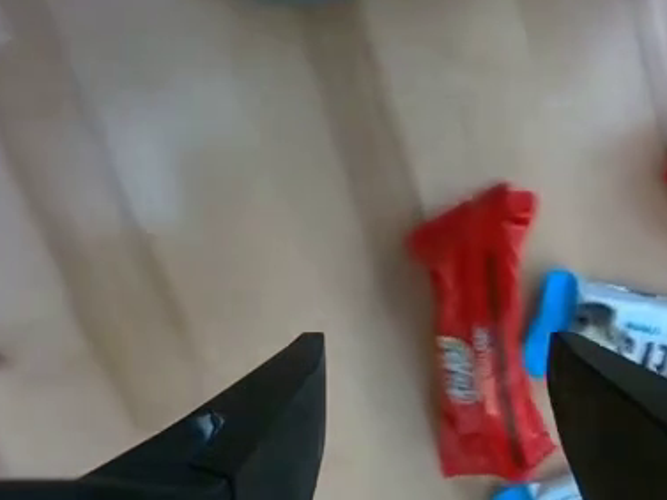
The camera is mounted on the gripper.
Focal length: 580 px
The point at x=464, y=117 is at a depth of 16.3 centimeters.
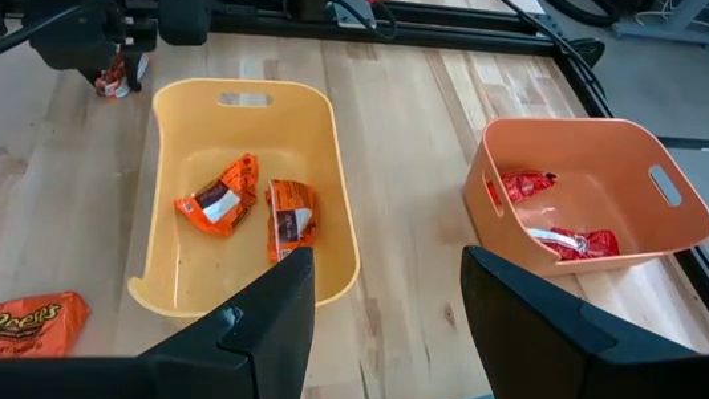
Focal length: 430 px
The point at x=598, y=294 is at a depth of 40.6 centimeters.
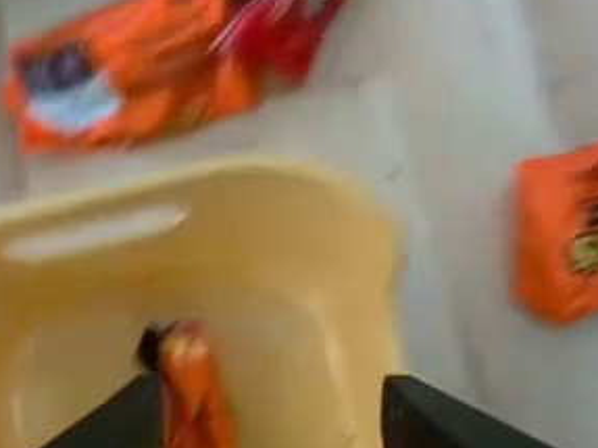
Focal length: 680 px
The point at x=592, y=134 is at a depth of 23.4 centimeters.
